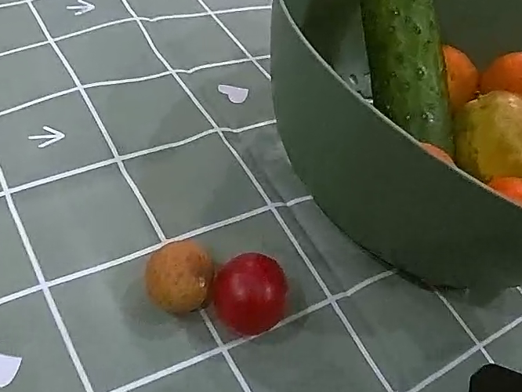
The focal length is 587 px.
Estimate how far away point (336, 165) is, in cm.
20.0
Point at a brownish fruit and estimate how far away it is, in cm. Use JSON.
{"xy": [178, 275], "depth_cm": 19.8}
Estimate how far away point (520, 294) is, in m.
0.246
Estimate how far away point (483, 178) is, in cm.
23.4
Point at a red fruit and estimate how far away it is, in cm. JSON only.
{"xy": [250, 292], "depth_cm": 19.7}
